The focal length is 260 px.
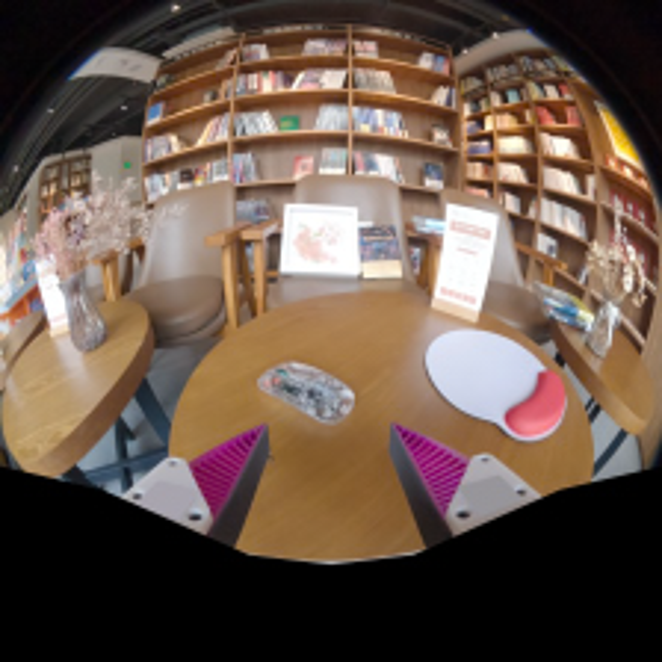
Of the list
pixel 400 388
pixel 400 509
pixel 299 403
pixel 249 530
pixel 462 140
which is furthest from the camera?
pixel 462 140

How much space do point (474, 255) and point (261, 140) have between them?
1914 mm

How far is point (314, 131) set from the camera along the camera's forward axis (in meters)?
1.437

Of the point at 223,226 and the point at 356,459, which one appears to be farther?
the point at 223,226

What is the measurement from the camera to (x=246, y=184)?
164.3 cm

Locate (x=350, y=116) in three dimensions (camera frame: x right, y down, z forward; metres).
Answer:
(0.136, -1.534, 1.374)

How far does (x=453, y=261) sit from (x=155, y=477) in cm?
54.0

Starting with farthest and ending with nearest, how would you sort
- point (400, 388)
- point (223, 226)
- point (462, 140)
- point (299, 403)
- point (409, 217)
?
point (409, 217)
point (462, 140)
point (223, 226)
point (400, 388)
point (299, 403)

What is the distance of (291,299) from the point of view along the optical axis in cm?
76.8

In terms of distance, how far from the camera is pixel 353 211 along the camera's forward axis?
3.112 ft

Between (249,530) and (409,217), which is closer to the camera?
(249,530)

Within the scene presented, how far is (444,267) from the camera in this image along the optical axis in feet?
1.578

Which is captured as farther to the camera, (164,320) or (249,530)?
(164,320)

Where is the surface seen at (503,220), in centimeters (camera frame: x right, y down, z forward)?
(89.3, -56.8, 102.4)

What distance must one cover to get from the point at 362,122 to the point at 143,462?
7.363 ft

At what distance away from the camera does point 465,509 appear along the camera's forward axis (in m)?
0.063

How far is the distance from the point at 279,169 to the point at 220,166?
50.1cm

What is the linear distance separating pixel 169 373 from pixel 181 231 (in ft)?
2.274

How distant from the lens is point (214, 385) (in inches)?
12.04

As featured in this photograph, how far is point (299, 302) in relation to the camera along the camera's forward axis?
51.8 centimetres

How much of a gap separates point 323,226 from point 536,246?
2.274 meters

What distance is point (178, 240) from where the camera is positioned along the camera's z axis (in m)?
0.965

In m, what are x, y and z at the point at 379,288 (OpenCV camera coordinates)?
(0.163, -0.141, 0.857)
